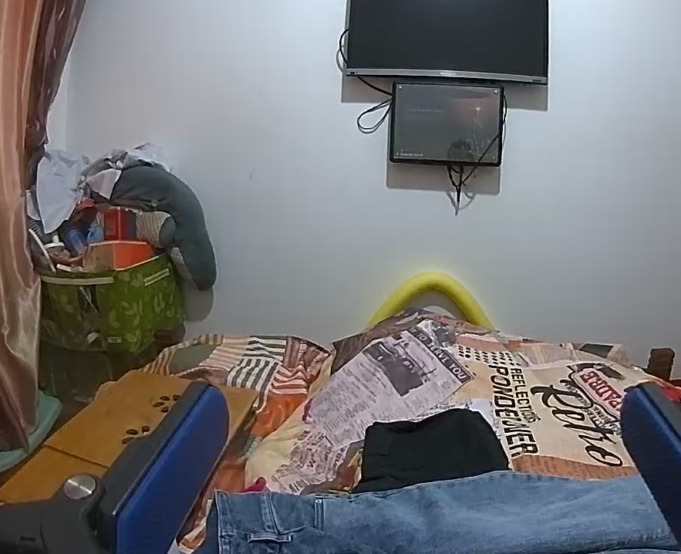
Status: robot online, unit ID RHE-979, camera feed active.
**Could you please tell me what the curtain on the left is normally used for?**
Covering a window

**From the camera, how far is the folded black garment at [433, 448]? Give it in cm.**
68 cm

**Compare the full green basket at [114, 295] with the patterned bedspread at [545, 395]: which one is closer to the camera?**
the patterned bedspread

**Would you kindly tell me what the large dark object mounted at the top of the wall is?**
It is a flat-screen television.

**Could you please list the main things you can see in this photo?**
I can see two wall-mounted screens, a curtain, a full green basket, a wooden tabletop, a bed with a patterned cover, a black garment, blue denim and a curved yellow object.

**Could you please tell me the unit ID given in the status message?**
The unit ID is RHE-979.

